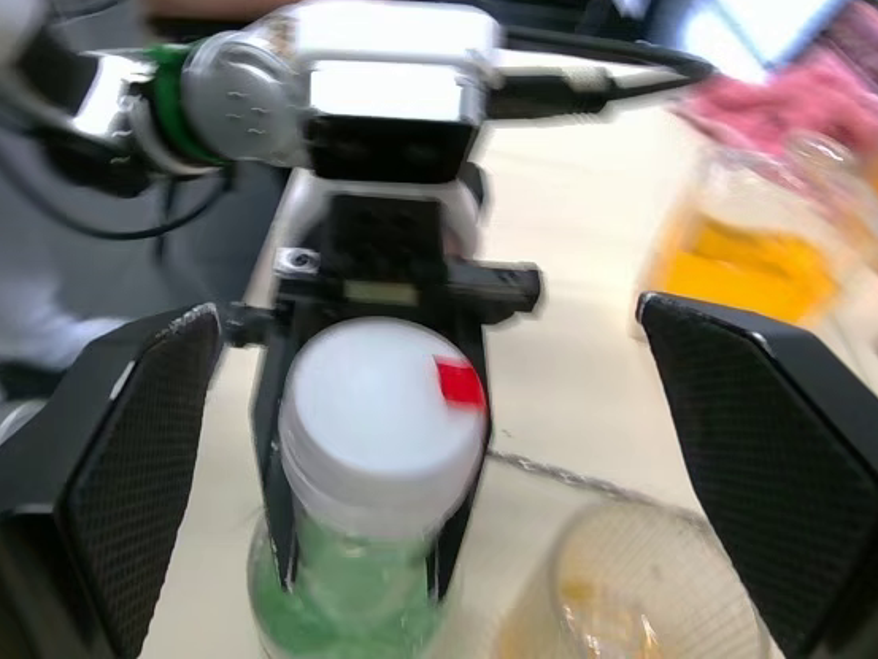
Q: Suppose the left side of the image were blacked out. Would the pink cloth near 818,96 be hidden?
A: no
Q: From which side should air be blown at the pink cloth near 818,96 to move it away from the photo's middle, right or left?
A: left
